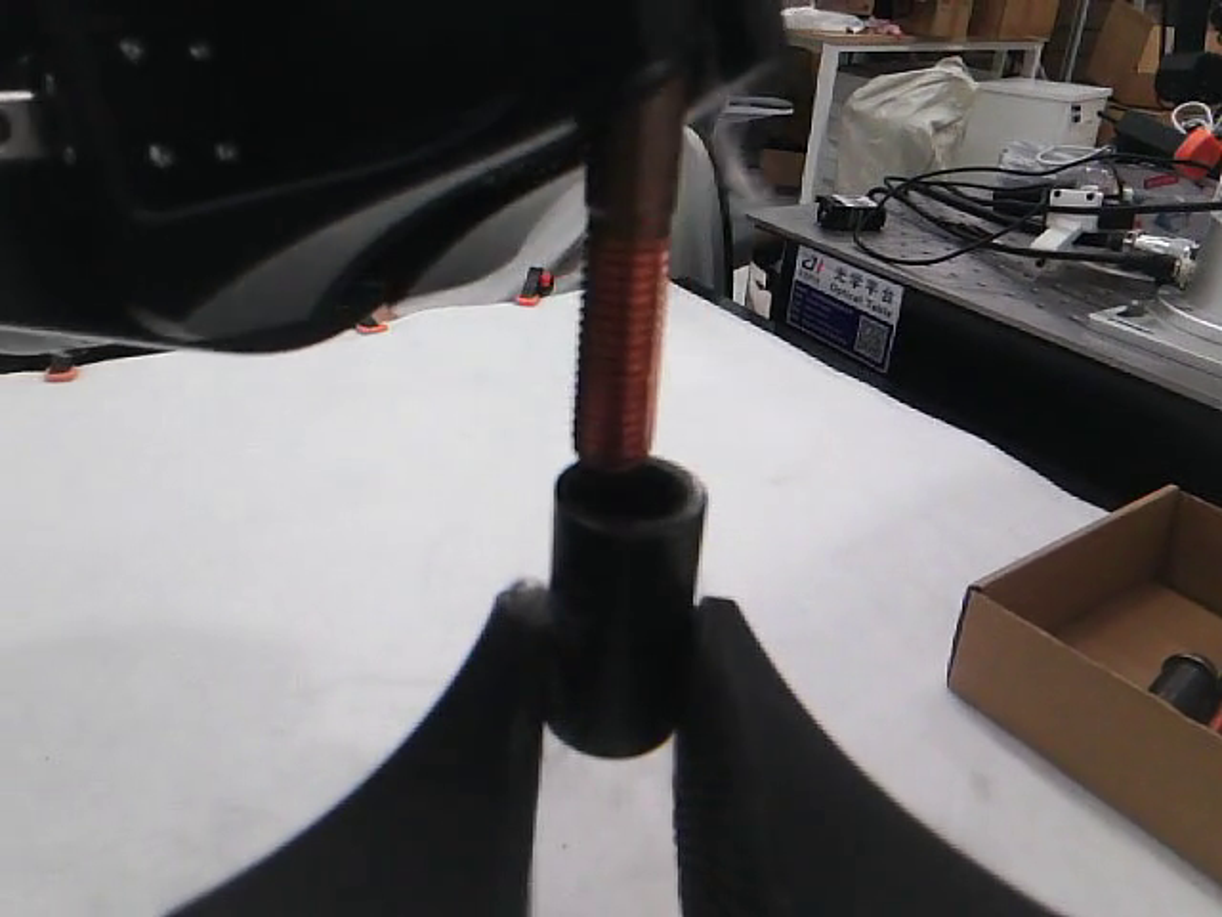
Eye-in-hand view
Q: Based on this photo, what's the distance between the copper bolt at pixel (634, 148) and the box at pixel (1131, 600), in mm? Return JSON.
A: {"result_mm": 405}
Q: What would a ruler say the copper bolt is, lengthwise, in mm? Return JSON.
A: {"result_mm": 40}
Q: Who's closer to the camera, the copper bolt or the box at pixel (1131, 600)? Return JSON.
A: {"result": "copper bolt"}
